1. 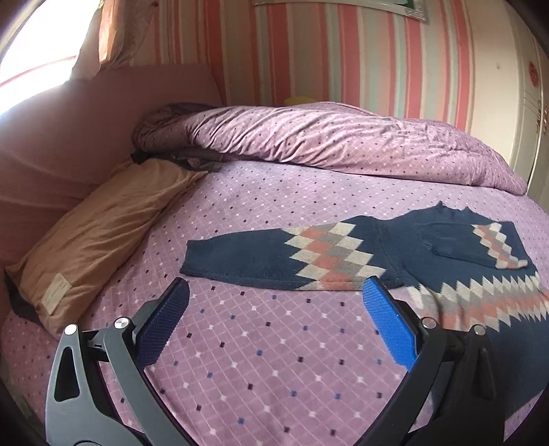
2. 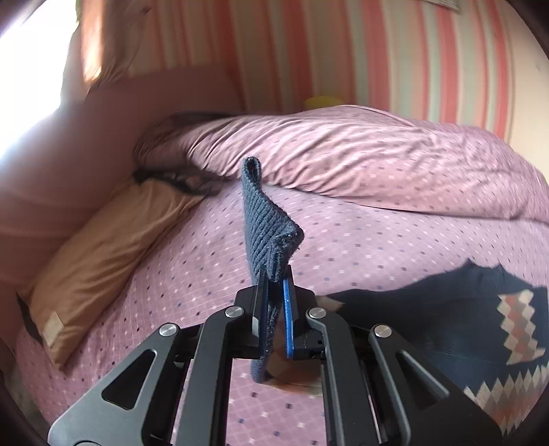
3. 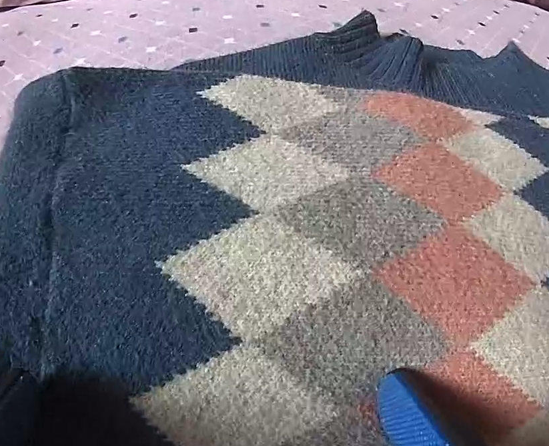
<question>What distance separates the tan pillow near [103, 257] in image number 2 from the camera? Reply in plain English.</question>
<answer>I'd estimate 400 millimetres.</answer>
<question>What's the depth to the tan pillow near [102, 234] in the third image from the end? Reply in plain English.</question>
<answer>About 362 millimetres from the camera.</answer>
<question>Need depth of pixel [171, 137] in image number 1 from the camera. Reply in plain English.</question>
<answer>Around 733 millimetres.</answer>
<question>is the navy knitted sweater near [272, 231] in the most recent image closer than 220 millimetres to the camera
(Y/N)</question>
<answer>Y</answer>
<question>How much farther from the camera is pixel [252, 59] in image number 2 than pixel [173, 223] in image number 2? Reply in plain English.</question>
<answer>That's about 624 millimetres.</answer>
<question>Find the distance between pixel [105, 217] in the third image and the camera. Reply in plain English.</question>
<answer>It's about 121 millimetres away.</answer>
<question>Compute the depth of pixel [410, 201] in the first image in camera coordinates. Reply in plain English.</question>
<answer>It's 523 millimetres away.</answer>
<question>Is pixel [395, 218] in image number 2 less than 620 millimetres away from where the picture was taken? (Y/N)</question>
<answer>Y</answer>
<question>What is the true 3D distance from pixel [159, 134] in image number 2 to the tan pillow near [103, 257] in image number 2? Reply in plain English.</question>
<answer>They're about 586 millimetres apart.</answer>
